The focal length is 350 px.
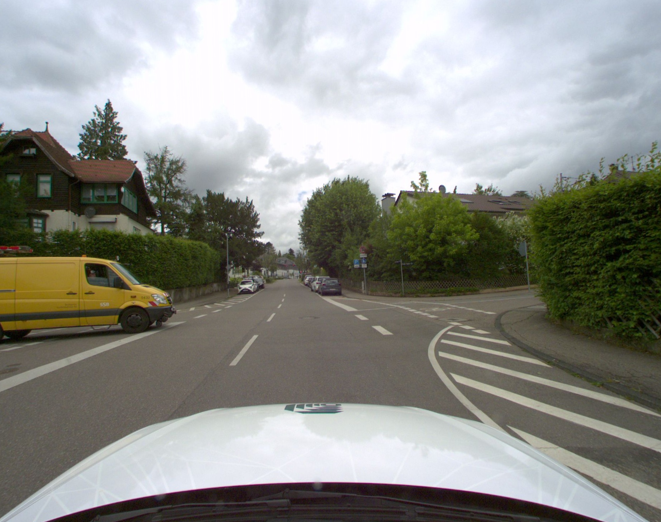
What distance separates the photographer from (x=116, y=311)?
9.71 m

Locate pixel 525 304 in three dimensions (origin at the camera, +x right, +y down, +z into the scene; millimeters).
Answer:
(7530, 1706, 14016)

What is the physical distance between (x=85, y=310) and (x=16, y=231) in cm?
1319

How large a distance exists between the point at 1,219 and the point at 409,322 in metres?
18.8

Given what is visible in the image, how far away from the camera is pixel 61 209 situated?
2448 centimetres

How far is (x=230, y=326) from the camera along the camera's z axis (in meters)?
10.7

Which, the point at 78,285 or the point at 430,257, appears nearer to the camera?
the point at 78,285

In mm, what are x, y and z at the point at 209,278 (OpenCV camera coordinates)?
(-11933, 1671, 33004)

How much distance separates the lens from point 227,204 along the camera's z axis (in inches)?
1557

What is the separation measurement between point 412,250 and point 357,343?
18159 millimetres

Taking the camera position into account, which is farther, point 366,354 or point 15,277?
point 15,277

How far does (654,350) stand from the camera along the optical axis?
5947mm

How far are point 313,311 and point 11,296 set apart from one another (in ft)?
33.3

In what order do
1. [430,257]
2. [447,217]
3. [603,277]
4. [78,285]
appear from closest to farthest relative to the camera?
[603,277] < [78,285] < [447,217] < [430,257]

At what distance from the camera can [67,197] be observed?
2481 cm

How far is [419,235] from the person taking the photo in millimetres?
24006

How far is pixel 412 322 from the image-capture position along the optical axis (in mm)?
10502

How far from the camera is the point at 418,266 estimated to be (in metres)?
24.8

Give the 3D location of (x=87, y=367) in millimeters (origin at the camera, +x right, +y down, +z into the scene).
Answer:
(-4334, 1858, 5815)

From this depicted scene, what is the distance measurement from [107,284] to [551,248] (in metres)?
12.4

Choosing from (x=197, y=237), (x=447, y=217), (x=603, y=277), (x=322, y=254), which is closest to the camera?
(x=603, y=277)

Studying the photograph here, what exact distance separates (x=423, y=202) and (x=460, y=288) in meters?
6.36

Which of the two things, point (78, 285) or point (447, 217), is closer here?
point (78, 285)
